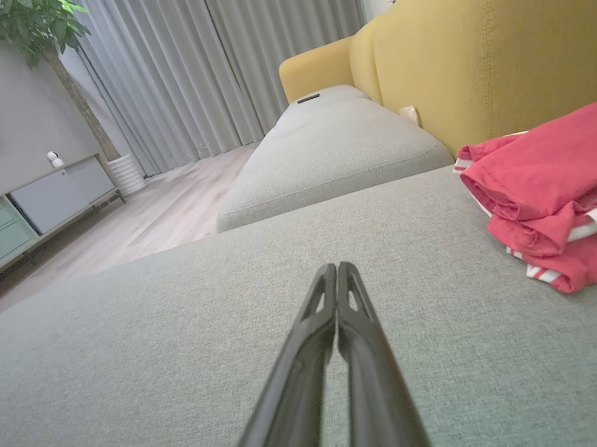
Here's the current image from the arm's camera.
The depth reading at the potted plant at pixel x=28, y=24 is 2714 mm.
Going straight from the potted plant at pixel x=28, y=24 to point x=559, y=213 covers 3814 mm.
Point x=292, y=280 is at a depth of 280 mm.
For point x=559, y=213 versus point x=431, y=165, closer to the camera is point x=559, y=213.
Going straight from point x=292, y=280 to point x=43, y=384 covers 245 mm.
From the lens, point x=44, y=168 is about 2778 mm away.
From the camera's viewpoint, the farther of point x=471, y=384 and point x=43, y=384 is point x=43, y=384.
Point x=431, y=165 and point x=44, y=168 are 3236 mm apart.
